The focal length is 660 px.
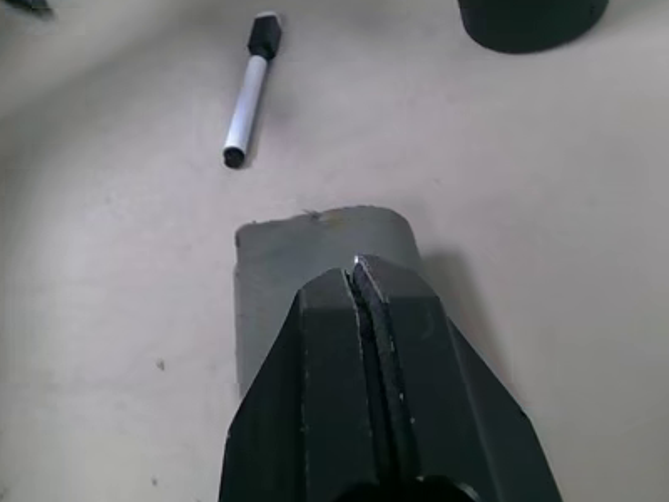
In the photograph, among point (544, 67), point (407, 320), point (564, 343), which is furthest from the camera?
point (544, 67)

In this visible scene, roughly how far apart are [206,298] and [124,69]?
0.162m

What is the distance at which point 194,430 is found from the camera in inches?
7.33

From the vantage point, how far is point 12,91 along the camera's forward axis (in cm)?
35.4

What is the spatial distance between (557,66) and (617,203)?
6.4cm

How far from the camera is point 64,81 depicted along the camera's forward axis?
337mm

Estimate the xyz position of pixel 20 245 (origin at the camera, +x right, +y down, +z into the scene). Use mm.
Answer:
(-132, -2, 270)

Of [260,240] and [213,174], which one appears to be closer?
[260,240]

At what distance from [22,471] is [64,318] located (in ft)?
0.186

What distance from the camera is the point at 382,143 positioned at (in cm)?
23.2

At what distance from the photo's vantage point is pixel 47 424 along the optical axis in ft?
0.678

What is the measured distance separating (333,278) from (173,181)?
0.186 m

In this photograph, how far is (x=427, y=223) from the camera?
0.202 meters

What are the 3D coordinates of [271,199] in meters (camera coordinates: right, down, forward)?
(-0.023, -0.018, 0.234)

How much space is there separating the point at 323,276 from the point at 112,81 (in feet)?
0.884

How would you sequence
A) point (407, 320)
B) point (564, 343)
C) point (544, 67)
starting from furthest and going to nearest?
point (544, 67) > point (564, 343) > point (407, 320)

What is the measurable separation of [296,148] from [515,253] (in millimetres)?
97

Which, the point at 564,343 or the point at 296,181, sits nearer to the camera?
the point at 564,343

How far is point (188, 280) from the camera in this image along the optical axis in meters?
0.225

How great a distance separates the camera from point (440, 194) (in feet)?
0.683

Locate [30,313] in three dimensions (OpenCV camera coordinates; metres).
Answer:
(-0.115, 0.024, 0.243)

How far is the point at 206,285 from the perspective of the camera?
0.220 m
